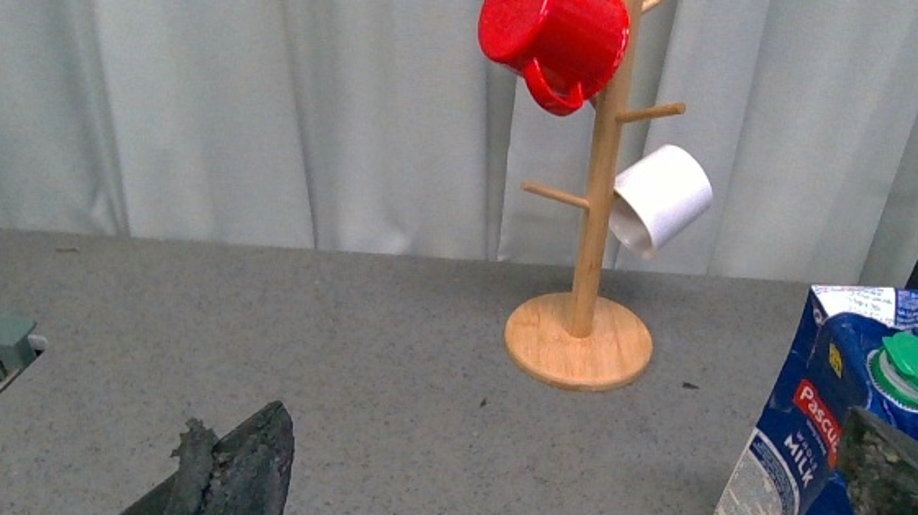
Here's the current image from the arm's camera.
1. How long is a straight line from the fingertips to the cup at (661, 192)?
42.9 cm.
2. Distance between end-effector fingertips and the red mug at (557, 28)?
33.4 cm.
3. How far are you from the green cap at (910, 370)? Measure from the fingertips.
22.0 cm.
